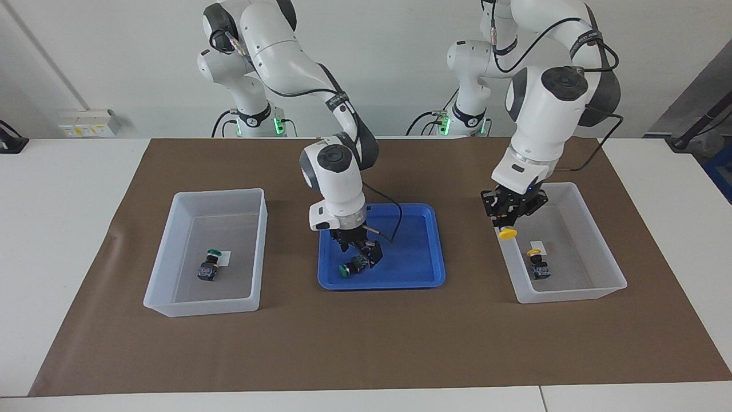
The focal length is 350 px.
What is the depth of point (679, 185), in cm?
116.0
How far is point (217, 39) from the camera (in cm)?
78.8
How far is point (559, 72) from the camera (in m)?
0.539
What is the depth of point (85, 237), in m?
0.988
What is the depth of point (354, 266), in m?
0.928
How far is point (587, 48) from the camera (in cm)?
64.3
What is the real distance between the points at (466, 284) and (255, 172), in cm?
73.3
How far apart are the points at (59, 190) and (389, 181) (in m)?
1.020
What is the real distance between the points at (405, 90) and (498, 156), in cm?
81.2
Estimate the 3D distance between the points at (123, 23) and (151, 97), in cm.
38.6
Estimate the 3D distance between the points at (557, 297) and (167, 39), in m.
1.810
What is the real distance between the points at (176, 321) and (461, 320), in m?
0.701
